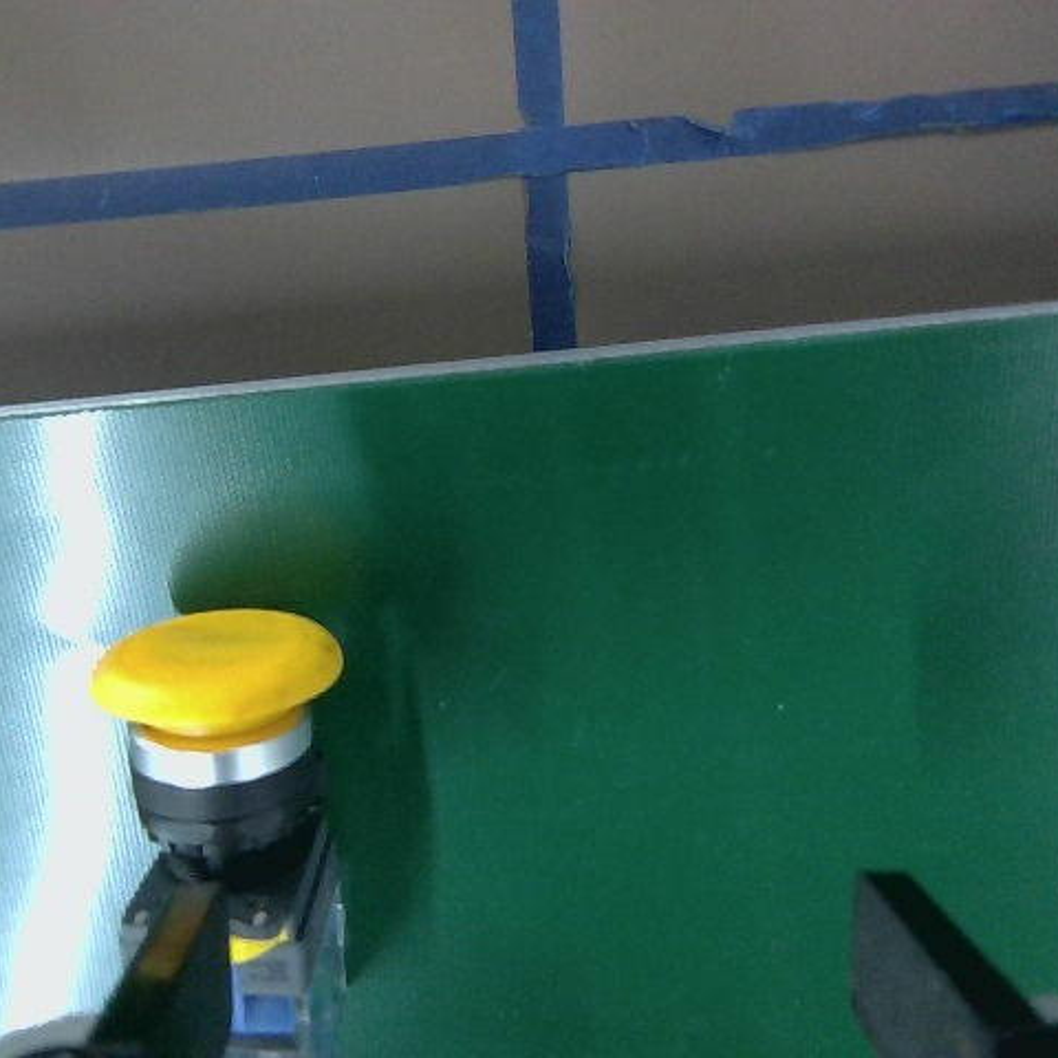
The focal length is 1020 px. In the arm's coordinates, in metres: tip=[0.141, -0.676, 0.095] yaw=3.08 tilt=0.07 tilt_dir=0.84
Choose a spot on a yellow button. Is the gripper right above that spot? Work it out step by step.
Yellow button: at (221, 673)
Where the gripper would land: (532, 829)
Offset right in the image: about -0.048 m
Offset up in the image: about 0.037 m
Image right, in the arm's axes = (cos(yaw), sin(yaw)) = (cos(3.08), sin(3.08)) = (-0.998, 0.062)
Image up, in the arm's axes = (-sin(yaw), cos(yaw)) = (-0.062, -0.998)
Move = offset right * image right + offset up * image up = -0.048 * (-0.998, 0.062) + 0.037 * (-0.062, -0.998) = (0.046, -0.040) m
Target = tip + move = (0.141, -0.676) + (0.046, -0.040) = (0.187, -0.716) m
Length of the move = sqrt(0.046^2 + (-0.040)^2) = 0.061 m
Lined up (within 0.02 m)? 0.061 >= 0.02, so no
